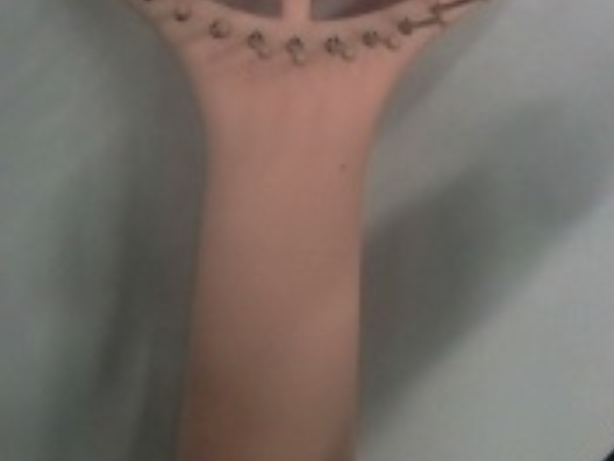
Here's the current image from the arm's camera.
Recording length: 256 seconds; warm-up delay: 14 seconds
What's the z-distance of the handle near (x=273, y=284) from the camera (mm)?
roughly 89 mm
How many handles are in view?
There is one handle in view.
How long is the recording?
256 seconds
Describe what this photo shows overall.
A close, blurry view shows an object with a broad, smooth handle that flares out at the top, where a curved row of small pegs and dark openings can be seen. It is in front of a plain, pale grey-green background. Soft dark shadows fall on both sides of it.
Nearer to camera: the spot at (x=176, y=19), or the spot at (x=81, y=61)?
the spot at (x=176, y=19)
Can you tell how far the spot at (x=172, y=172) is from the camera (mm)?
roughly 118 mm
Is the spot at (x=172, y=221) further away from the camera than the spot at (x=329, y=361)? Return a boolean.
true
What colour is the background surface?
Pale grey-green
